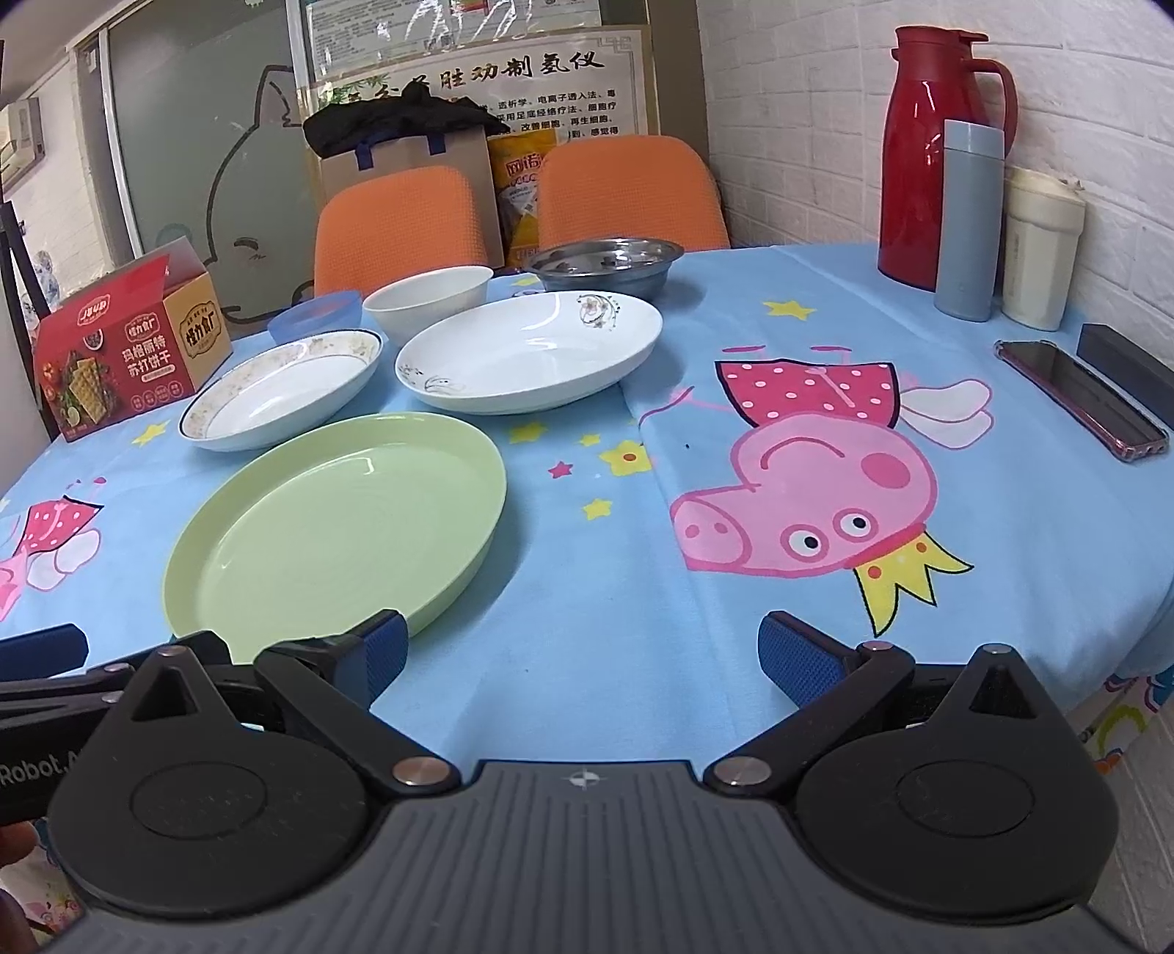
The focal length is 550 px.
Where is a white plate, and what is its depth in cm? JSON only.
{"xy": [536, 352], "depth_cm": 39.0}
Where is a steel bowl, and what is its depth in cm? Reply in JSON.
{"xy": [609, 256], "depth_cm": 48.9}
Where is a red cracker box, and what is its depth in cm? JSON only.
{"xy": [136, 343], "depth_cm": 40.0}
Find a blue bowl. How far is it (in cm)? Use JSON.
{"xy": [312, 323], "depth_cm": 42.1}
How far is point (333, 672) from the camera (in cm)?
8.7
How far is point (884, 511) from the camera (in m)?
0.216
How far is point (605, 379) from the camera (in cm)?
29.0
